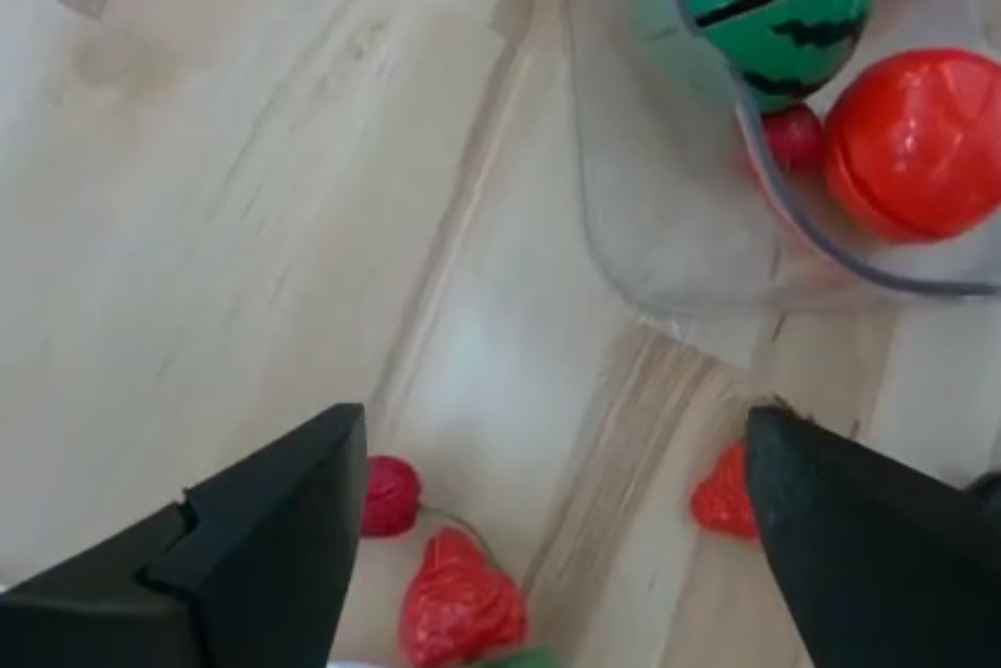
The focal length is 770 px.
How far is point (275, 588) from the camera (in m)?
0.072
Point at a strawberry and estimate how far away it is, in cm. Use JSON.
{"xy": [461, 600], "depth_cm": 18.4}
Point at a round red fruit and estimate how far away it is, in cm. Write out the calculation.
Pixel: (923, 139)
Edge pixels: (925, 48), (925, 239)
Span in pixels = 239 - 48 = 191 px
Physical span ~ 5.3 cm
Distance from the camera = focal length * physical span / span in pixels = 770 * 5.3 / 191 = 21.4 cm
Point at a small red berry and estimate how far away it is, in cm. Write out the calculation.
Pixel: (392, 497)
Edge pixels: (390, 456), (390, 537)
Span in pixels = 537 - 456 = 81 px
Physical span ~ 2.0 cm
Distance from the camera = focal length * physical span / span in pixels = 770 * 2.0 / 81 = 19.0 cm
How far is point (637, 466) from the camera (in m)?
0.220
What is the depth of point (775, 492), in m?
0.097
